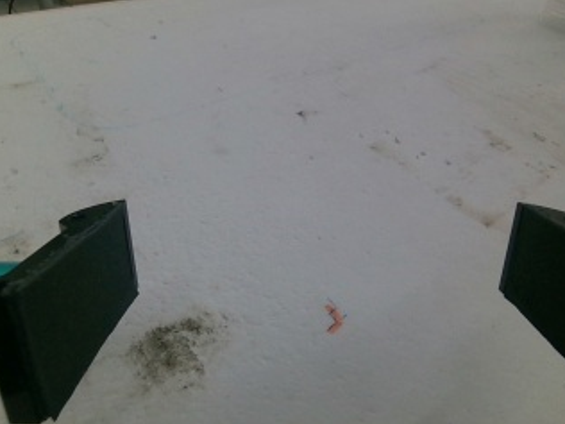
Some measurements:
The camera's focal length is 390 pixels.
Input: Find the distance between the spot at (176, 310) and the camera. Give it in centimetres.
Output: Its depth is about 13.6 centimetres.
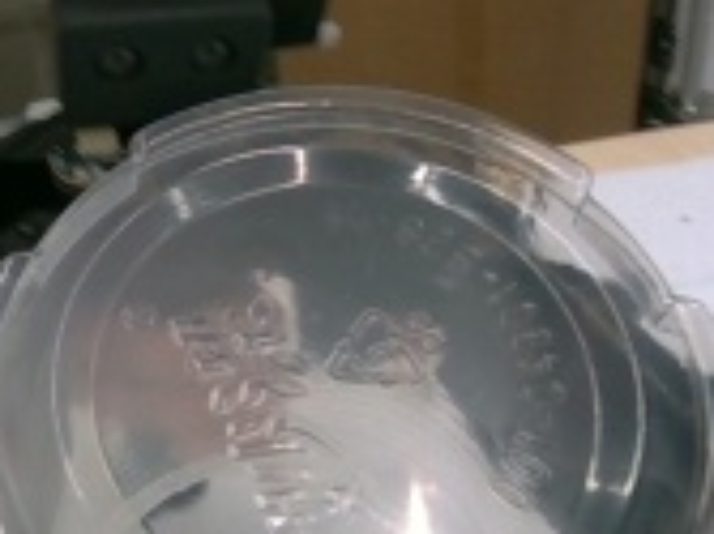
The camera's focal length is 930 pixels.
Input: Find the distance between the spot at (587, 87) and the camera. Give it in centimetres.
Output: Its depth is about 205.1 centimetres.
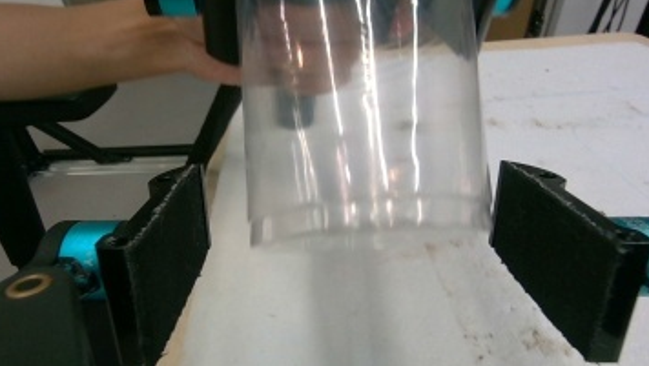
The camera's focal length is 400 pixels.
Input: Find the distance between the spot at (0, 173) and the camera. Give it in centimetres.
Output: Its depth is about 40.6 centimetres.
